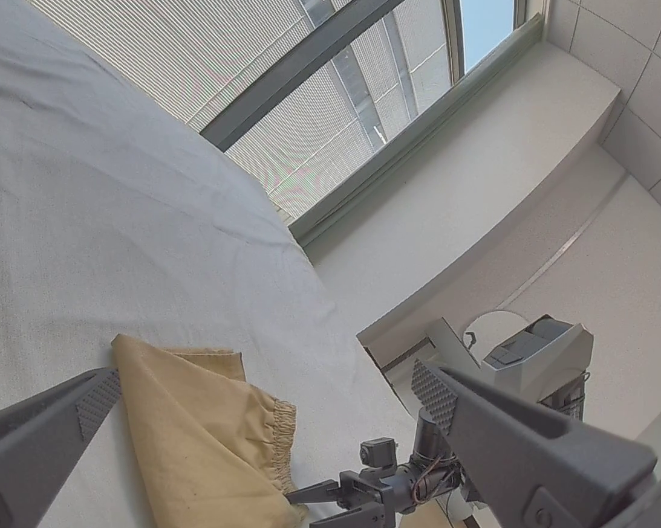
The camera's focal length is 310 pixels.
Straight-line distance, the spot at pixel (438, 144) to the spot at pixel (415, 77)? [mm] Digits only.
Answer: 494
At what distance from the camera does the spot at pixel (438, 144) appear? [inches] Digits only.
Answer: 83.8
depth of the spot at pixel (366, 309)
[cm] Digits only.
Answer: 214.9
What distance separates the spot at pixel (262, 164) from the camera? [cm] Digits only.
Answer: 170.2
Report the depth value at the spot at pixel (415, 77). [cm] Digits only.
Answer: 187.4
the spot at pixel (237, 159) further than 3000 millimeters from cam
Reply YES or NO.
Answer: NO
